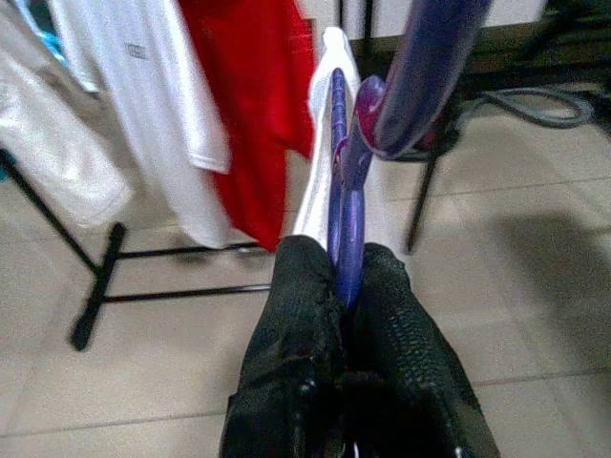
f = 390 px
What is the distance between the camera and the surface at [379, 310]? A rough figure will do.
The camera is 7 cm from the surface at [379, 310].

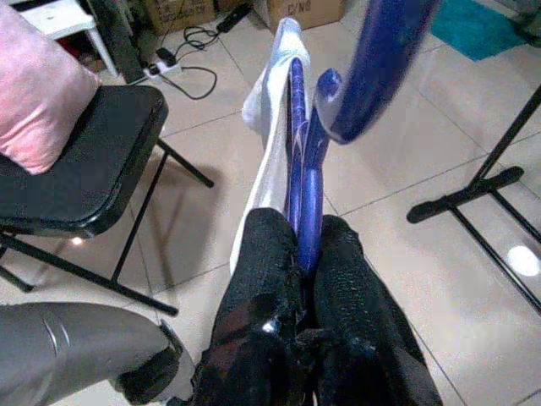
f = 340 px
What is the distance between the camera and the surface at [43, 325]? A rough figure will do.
The camera is 32 cm from the surface at [43, 325].

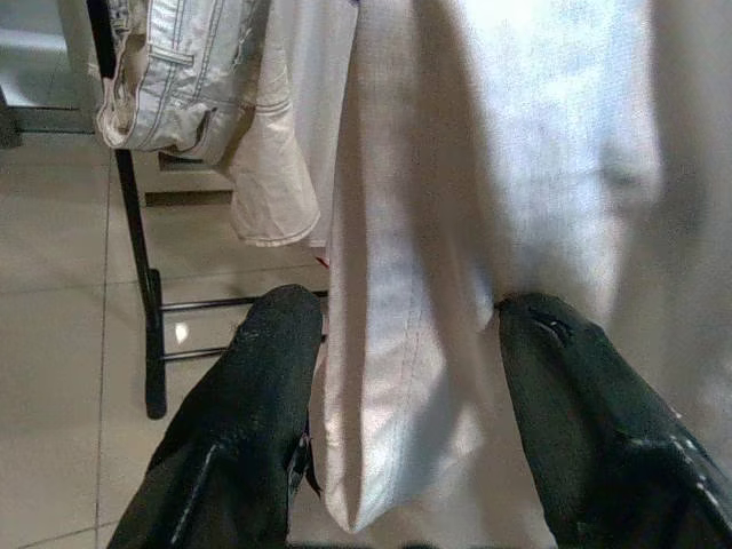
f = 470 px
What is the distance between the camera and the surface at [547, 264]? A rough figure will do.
The camera is 10 cm from the surface at [547, 264].

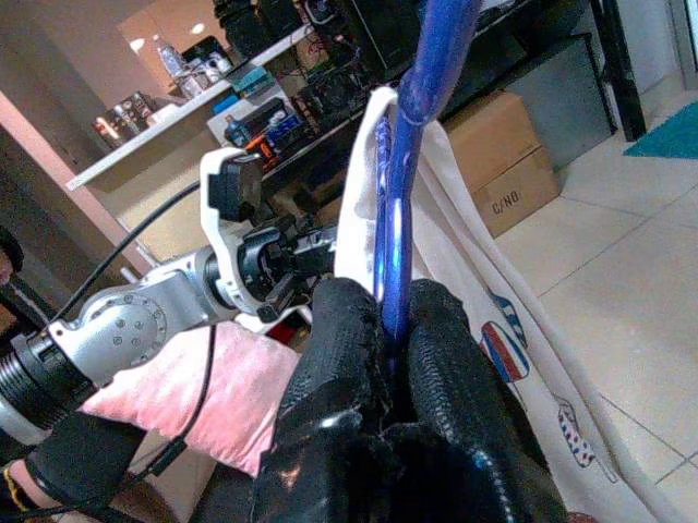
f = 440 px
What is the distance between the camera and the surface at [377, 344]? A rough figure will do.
The camera is 7 cm from the surface at [377, 344].

